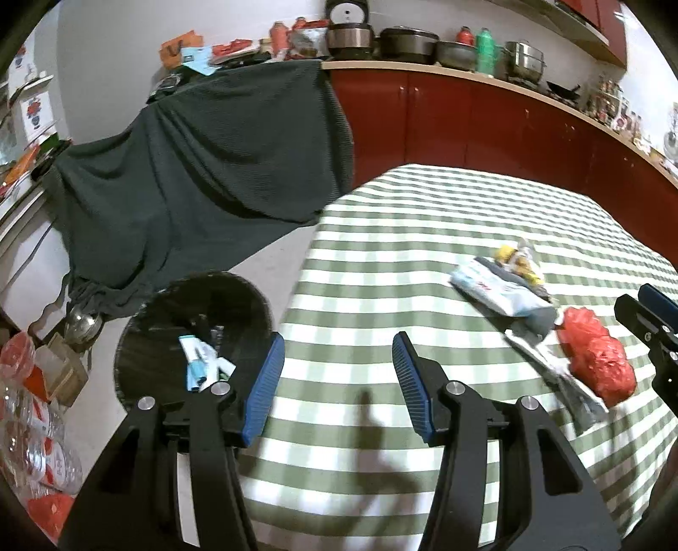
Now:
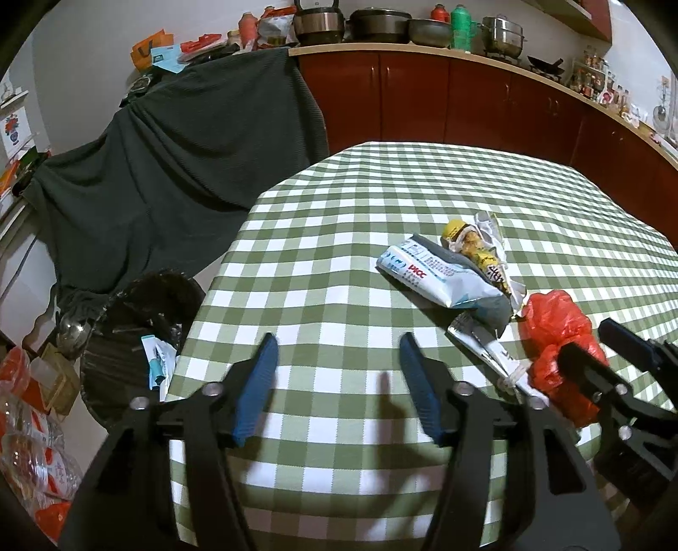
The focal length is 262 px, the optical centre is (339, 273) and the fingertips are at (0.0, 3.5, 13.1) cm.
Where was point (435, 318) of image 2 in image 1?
[497, 325]
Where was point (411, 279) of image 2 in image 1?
[479, 292]
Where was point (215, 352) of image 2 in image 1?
[312, 353]
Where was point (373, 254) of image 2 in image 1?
[444, 270]
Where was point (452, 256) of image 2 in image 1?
[508, 275]
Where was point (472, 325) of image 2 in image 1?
[524, 330]
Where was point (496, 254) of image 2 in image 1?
[539, 275]
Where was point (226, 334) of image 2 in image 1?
[322, 336]
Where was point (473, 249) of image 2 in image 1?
[524, 271]
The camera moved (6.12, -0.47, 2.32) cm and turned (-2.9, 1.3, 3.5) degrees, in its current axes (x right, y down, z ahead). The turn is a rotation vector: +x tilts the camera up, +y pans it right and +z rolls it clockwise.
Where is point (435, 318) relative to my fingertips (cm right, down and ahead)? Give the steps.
Match in image 1: (497, 325)
Lens distortion: too large to triangulate
Depth ≈ 15.9 cm
Right of the camera ≈ 6.2 cm
Down from the camera ≈ 2.9 cm
From the fingertips = (right, down, depth) - fingertips = (6.2, 2.9, 15.9) - (0.0, 3.5, 13.1) = (6.2, -0.6, 2.8) cm
Would closing now pinch that exact spot? no
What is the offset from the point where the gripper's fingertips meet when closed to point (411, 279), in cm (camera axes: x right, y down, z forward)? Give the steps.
Match in image 1: (479, 292)
Lens distortion: too large to triangulate
Depth ≈ 16.5 cm
Right of the camera ≈ 4.7 cm
Down from the camera ≈ 0.4 cm
From the fingertips = (right, down, depth) - fingertips = (4.7, 0.4, 16.5) - (0.0, 3.5, 13.1) = (4.7, -3.1, 3.4) cm
Would closing now pinch that exact spot? no
